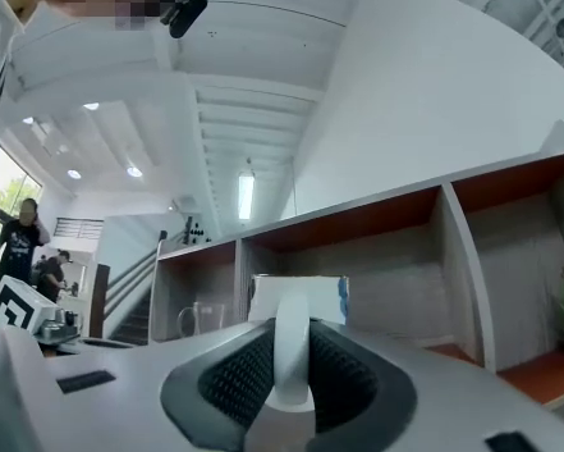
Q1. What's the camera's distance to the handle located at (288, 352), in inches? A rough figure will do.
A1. 4 in.

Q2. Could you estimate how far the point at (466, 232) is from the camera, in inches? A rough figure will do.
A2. 6 in.

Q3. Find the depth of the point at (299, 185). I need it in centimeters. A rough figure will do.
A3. 201 cm.

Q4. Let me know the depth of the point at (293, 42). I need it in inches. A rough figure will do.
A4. 46 in.

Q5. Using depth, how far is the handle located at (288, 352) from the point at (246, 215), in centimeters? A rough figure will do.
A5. 314 cm.

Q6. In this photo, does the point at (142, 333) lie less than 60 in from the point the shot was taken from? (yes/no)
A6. No.

